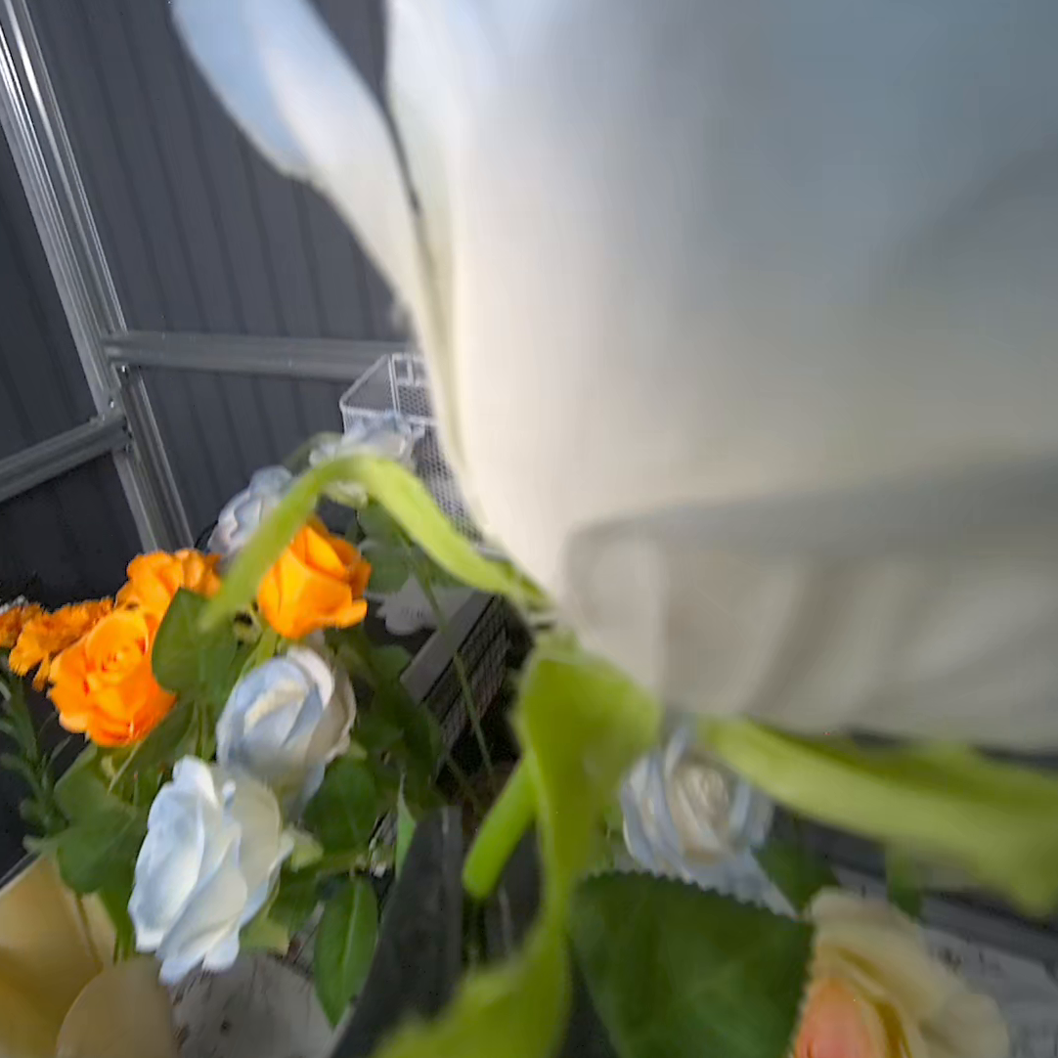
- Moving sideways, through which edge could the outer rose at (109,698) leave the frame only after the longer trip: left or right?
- right
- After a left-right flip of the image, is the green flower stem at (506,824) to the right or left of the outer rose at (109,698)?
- left
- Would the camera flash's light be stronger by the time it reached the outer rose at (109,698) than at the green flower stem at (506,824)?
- no
